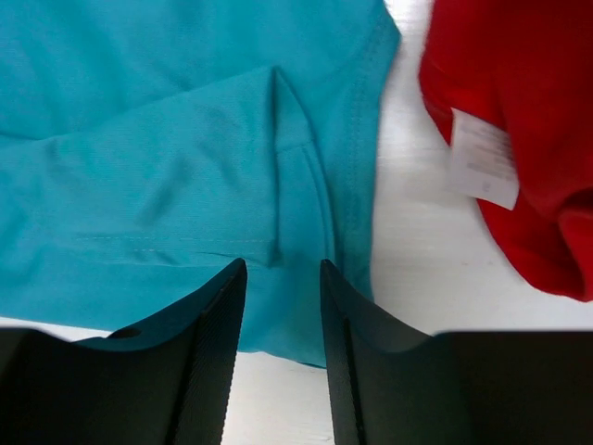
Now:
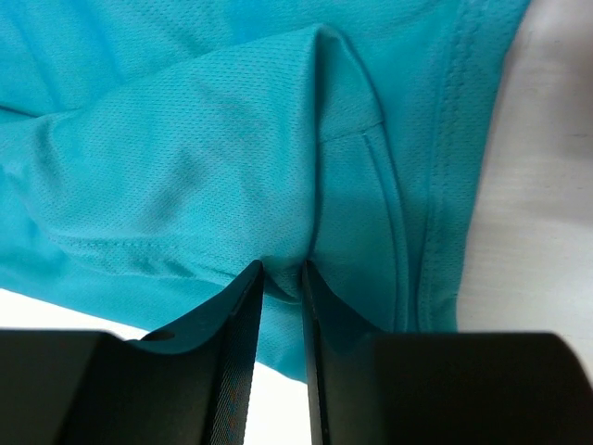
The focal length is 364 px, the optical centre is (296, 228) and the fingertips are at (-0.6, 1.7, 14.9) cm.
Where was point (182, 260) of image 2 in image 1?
[172, 248]
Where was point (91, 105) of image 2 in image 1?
[96, 127]
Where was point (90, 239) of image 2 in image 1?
[93, 233]
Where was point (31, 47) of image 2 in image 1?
[40, 81]
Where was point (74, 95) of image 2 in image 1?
[77, 121]
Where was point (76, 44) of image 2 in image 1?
[82, 80]
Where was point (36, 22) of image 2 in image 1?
[47, 60]
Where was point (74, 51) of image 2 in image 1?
[80, 85]
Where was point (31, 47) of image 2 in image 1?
[41, 81]
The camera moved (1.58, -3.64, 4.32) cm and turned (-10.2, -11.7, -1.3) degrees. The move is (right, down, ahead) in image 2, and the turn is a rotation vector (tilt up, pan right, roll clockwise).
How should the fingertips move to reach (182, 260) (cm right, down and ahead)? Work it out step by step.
Match in image 1: (172, 248)
Lens distortion: small
Corrected for the turn = (172, 248) rotated by (10.2, 11.7, 1.3) degrees = (251, 181)
Disparity in y = 181 - 260 = -79 px
Pixels from centre = 181 - 228 = -47 px
Depth = (focal length * move down - pixels from centre * move ahead) / disparity = (364 * (-3.64) - (-47) * 4.32) / (-79) = (-1324.96 - (-203.04)) / (-79) = -1121.92 / (-79) = 14.2 cm
Right of the camera = (x - centre x) * depth / focal length = (182 - 296) * 14.2 / 364 = -4.4 cm
Down from the camera = (y - centre y) * depth / focal length = (260 - 228) * 14.2 / 364 = 1.2 cm
Offset = (right, down, depth) - fingertips = (-4.4, 1.2, 14.2) - (-0.6, 1.7, 14.9) = (-3.8, -0.5, -0.7) cm
Would the fingertips close on that exact spot? maybe
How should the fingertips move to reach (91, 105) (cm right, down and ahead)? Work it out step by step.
Match in image 1: (96, 127)
Lens distortion: small
Corrected for the turn = (96, 127) rotated by (10.2, 11.7, 1.3) degrees = (178, 61)
Disparity in x = 178 - 91 = 87 px
Pixels from centre = 178 - 296 = -118 px
Depth = (focal length * move right - pixels from centre * move ahead) / disparity = (364 * 1.58 - (-118) * 4.32) / 87 = (575.12 - (-509.76)) / 87 = 1084.88 / 87 = 12.5 cm
Right of the camera = (x - centre x) * depth / focal length = (91 - 296) * 12.5 / 364 = -7.0 cm
Down from the camera = (y - centre y) * depth / focal length = (105 - 228) * 12.5 / 364 = -4.2 cm
Offset = (right, down, depth) - fingertips = (-7.0, -4.2, 12.5) - (-0.6, 1.7, 14.9) = (-6.4, -5.9, -2.4) cm
Would the fingertips close on that exact spot? no
